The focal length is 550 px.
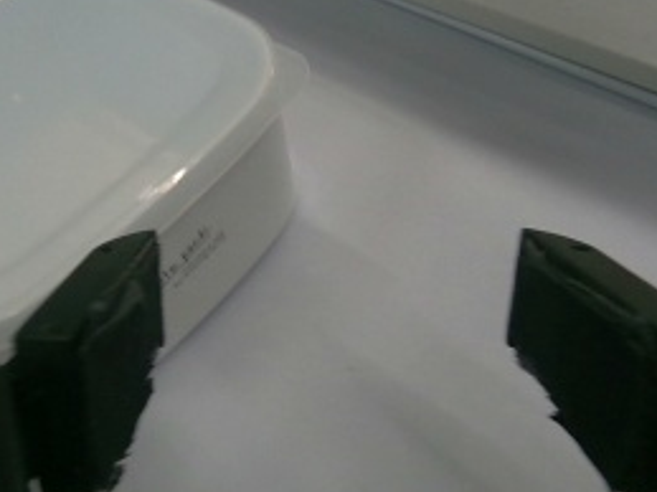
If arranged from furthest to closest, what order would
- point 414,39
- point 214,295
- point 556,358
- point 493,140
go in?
point 414,39 → point 493,140 → point 214,295 → point 556,358

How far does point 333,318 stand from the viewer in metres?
0.171

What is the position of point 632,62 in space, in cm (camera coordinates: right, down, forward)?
(10.4, -6.3, 19.4)

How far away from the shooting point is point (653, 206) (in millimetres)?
180

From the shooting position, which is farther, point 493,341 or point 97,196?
point 493,341

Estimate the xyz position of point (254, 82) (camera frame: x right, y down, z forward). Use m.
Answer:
(-0.019, -0.041, 0.138)

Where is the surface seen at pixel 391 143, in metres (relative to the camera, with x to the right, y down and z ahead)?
(0.023, -0.038, 0.205)

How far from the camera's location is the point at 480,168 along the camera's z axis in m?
0.195

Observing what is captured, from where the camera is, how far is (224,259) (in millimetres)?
166

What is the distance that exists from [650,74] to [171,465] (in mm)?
198

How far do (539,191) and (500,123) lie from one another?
0.032 meters

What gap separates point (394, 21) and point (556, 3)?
0.211ft

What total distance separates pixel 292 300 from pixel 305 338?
14 mm

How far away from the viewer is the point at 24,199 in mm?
129

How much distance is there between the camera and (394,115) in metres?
0.212

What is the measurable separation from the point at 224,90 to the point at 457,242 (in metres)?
0.089

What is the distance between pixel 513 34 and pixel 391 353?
135 mm

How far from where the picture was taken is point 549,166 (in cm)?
19.2

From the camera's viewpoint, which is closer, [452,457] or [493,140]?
[452,457]

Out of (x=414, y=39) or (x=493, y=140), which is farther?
(x=414, y=39)

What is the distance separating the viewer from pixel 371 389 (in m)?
0.159

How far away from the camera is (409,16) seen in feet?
0.789

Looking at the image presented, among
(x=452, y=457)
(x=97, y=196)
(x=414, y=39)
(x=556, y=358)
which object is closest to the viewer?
(x=556, y=358)
